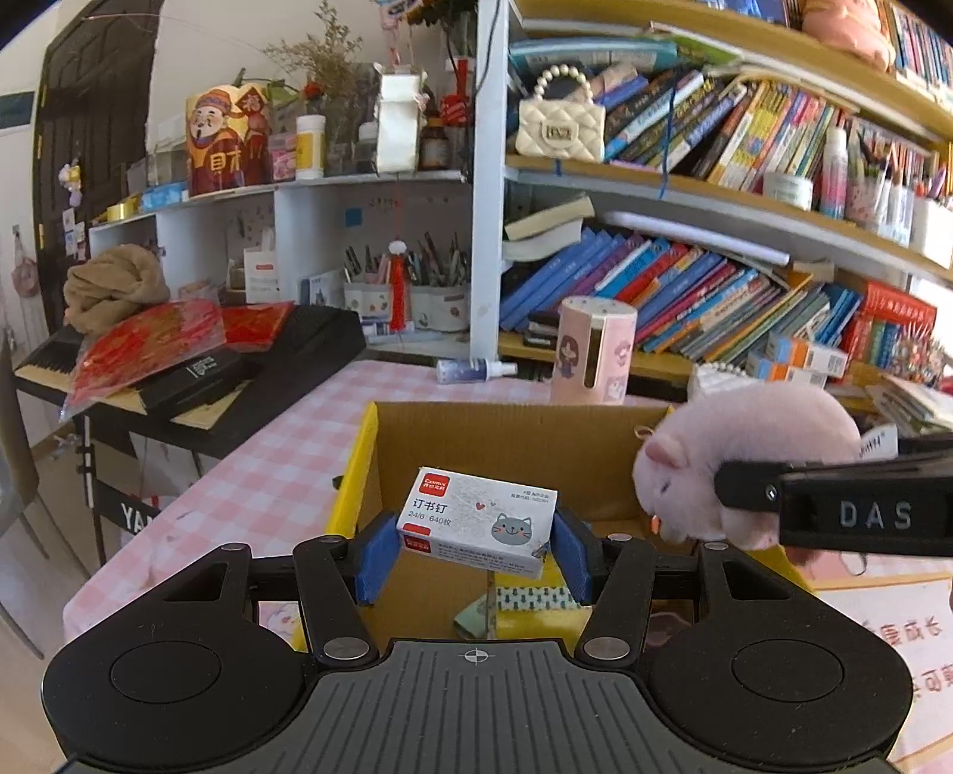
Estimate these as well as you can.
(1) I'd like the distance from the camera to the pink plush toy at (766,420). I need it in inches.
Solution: 5.5 in
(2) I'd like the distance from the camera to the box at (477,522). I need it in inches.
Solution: 5.3 in
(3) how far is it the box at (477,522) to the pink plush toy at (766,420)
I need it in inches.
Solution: 4.4 in
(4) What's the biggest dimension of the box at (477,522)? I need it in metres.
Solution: 0.047 m
